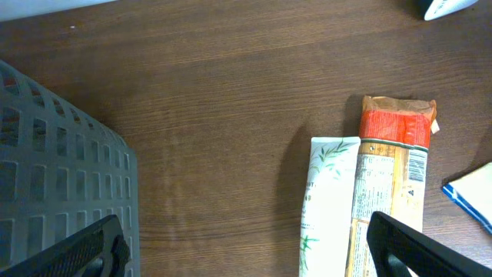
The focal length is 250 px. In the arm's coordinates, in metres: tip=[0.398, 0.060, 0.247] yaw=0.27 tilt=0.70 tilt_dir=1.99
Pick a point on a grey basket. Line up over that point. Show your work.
Grey basket: at (54, 169)
Going straight down, the gripper lands at: (268, 207)
Offset right in the image ~ -0.165 m
Offset up in the image ~ 0.031 m
Image right, in the arm's axes = (cos(yaw), sin(yaw)) = (cos(0.27), sin(0.27)) = (0.964, 0.267)
Image up, in the arm's axes = (-sin(yaw), cos(yaw)) = (-0.267, 0.964)
Move = offset right * image right + offset up * image up = -0.165 * (0.964, 0.267) + 0.031 * (-0.267, 0.964) = (-0.167, -0.014) m
Target = tip + move = (0.398, 0.060) + (-0.167, -0.014) = (0.231, 0.046) m
Length of the move = sqrt((-0.167)**2 + (-0.014)**2) = 0.168 m
Lined up before the move (within 0.02 m)? 0.168 >= 0.02, so no
